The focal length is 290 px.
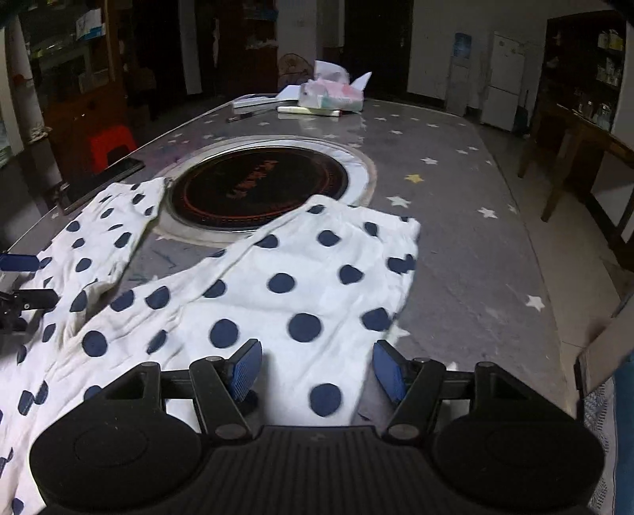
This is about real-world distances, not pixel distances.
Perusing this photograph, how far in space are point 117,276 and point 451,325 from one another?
278mm

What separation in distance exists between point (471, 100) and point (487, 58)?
0.759 metres

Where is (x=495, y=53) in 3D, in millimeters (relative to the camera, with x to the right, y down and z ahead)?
(2345, -2906, 2489)

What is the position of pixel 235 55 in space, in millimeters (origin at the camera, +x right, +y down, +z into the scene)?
(-1006, -2706, 2791)

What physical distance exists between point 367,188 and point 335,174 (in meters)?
0.052

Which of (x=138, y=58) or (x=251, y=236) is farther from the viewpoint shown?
(x=138, y=58)

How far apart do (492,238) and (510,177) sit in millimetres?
2425

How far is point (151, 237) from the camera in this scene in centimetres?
26.9

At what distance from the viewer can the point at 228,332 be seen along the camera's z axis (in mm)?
183

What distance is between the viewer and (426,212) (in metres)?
0.298

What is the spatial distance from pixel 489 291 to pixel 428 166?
0.247m

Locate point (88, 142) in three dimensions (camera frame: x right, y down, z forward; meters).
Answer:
(-1.430, -0.829, 1.292)

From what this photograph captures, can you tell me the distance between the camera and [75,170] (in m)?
1.397

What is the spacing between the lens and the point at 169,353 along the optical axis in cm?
16.8

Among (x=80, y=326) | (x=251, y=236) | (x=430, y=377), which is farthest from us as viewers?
(x=251, y=236)

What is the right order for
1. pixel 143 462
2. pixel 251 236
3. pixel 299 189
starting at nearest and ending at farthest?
pixel 143 462
pixel 251 236
pixel 299 189

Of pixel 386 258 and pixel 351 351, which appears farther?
pixel 386 258

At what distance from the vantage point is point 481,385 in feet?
0.229

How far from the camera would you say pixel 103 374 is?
15.1cm

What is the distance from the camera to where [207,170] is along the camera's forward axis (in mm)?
385

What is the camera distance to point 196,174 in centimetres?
37.6

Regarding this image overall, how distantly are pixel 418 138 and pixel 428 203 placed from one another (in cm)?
25.3

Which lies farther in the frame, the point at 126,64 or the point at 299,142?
the point at 126,64
